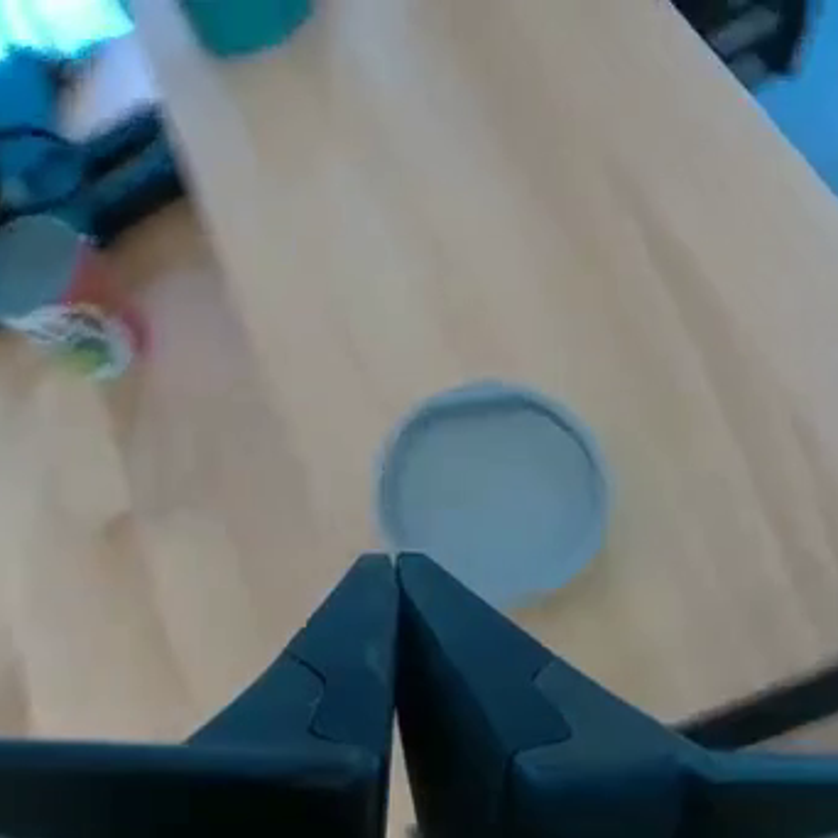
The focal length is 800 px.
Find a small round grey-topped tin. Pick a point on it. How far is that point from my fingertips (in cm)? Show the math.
Where the fingertips would meet: at (387, 589), depth: about 11.0 cm
Small round grey-topped tin: at (493, 481), depth: about 23.9 cm
Ahead = object depth - fingertip depth = 23.9 - 11.0 = 12.9 cm
Right of the fingertips: about 4.4 cm
Down from the fingertips: about -1.0 cm
Straight-line distance = sqrt(ahead^2 + right^2 + down^2) = sqrt(12.9^2 + 4.4^2 + (-1.0)^2) = 13.7 cm
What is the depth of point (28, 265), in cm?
43.8
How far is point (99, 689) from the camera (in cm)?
42.9
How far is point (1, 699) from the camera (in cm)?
44.4
